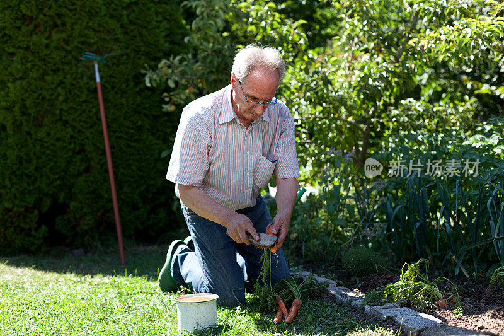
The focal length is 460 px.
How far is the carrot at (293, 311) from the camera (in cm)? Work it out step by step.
Edges: (299, 298), (287, 323)
Actual size ≈ 13.5 cm
Apparent size = sqrt((299 - 287)^2 + (323 - 298)^2) = 28 px
Depth = focal length * actual size / apparent size = 460 * 13.5 / 28 = 221.8 cm
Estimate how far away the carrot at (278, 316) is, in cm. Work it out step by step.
Edges: (280, 308), (275, 322)
Actual size ≈ 7.2 cm
Apparent size = sqrt((280 - 275)^2 + (322 - 308)^2) = 15 px
Depth = focal length * actual size / apparent size = 460 * 7.2 / 15 = 220.8 cm
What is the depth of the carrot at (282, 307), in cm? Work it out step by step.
Edges: (277, 295), (285, 317)
Actual size ≈ 11.8 cm
Apparent size = sqrt((285 - 277)^2 + (317 - 295)^2) = 23 px
Depth = focal length * actual size / apparent size = 460 * 11.8 / 23 = 236.0 cm
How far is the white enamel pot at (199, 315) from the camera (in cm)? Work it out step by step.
Edges: (176, 313), (216, 313)
Actual size ≈ 18.8 cm
Apparent size = 216 - 176 = 40 px
Depth = focal length * actual size / apparent size = 460 * 18.8 / 40 = 216.2 cm
